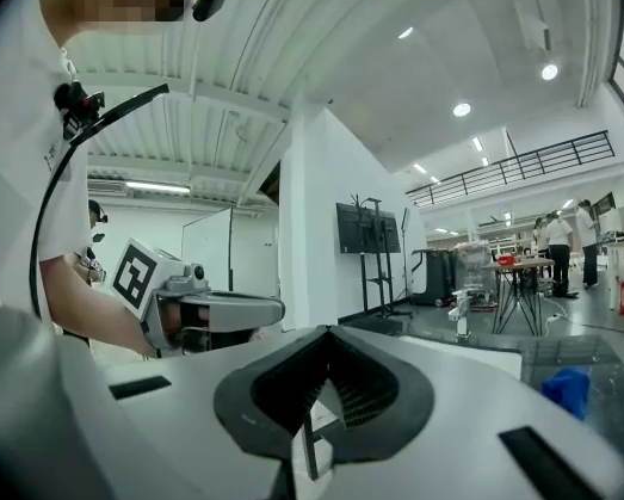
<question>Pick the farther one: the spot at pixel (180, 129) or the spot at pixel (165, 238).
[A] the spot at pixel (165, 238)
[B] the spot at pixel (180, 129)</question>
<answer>A</answer>
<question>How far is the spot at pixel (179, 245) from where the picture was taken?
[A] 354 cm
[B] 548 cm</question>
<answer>A</answer>
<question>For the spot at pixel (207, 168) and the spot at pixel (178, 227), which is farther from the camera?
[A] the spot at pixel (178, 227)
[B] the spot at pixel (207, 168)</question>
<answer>A</answer>
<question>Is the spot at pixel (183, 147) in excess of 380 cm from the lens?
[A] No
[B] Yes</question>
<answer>A</answer>
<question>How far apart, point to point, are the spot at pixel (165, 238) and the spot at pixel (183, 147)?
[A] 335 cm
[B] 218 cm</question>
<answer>B</answer>
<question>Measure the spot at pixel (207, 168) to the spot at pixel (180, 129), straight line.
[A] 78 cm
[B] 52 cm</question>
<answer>A</answer>
